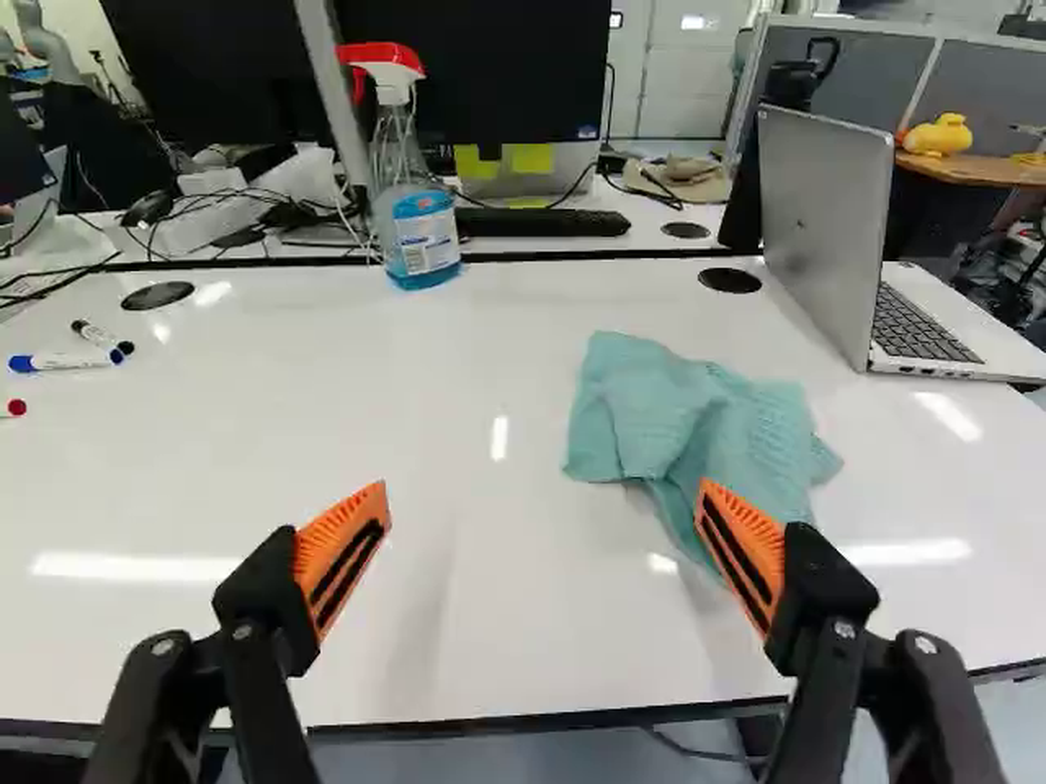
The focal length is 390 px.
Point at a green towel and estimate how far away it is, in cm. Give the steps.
Location: (695, 425)
Edges: (568, 423), (809, 495)
Apparent size = √((809 − 568)² + (495 − 423)²) = 252 px
Physical size ≈ 17.1 cm
Depth = focal length × physical size ÷ apparent size = 390 × 17.1 ÷ 252 = 26.5 cm
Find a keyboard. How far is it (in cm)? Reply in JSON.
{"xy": [543, 222], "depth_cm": 70.1}
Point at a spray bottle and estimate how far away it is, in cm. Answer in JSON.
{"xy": [422, 240], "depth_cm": 52.3}
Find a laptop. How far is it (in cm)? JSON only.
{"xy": [826, 229], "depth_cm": 39.9}
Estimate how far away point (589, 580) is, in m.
0.240
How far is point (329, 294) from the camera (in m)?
0.545
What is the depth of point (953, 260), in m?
2.053
